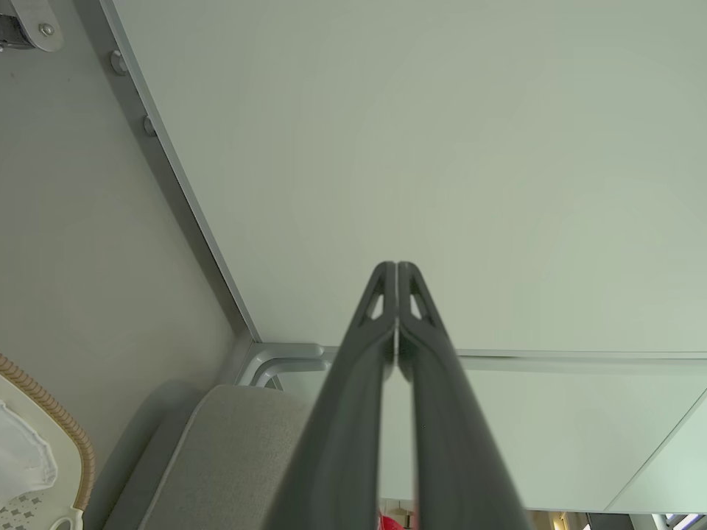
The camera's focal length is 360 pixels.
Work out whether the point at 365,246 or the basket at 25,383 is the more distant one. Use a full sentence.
Comparing the basket at 25,383 and the point at 365,246, the more distant object is the point at 365,246.
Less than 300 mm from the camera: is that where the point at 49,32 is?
No.
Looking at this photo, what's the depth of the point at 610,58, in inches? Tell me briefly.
The point at 610,58 sits 15.9 in from the camera.
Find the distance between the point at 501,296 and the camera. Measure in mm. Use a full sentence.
In camera coordinates, the point at 501,296 has a depth of 691 mm.
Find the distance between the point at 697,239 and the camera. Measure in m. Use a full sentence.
Along the camera's viewing axis, the point at 697,239 is 0.523 m out.
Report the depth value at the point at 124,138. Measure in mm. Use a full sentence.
The camera is separated from the point at 124,138 by 611 mm.
